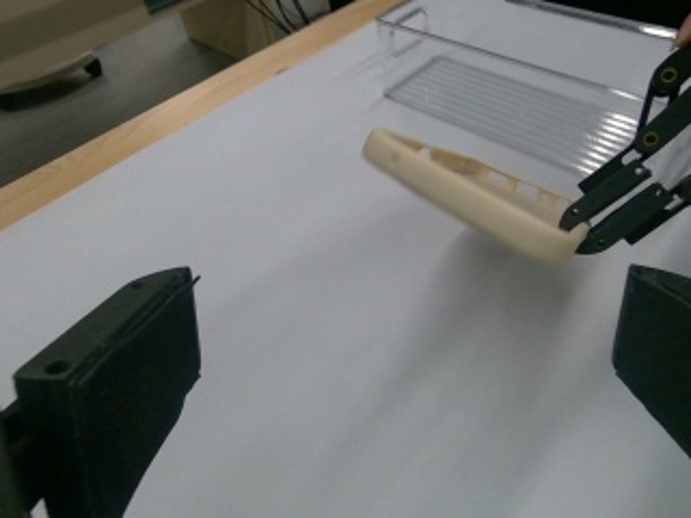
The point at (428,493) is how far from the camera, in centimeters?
Depth: 21.9 centimeters.

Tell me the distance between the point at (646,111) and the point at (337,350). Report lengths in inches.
I get 7.5 inches.

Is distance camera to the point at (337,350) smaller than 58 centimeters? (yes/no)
yes

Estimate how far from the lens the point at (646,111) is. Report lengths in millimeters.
Its depth is about 181 millimeters.

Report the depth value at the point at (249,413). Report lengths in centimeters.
The depth is 25.5 centimeters.

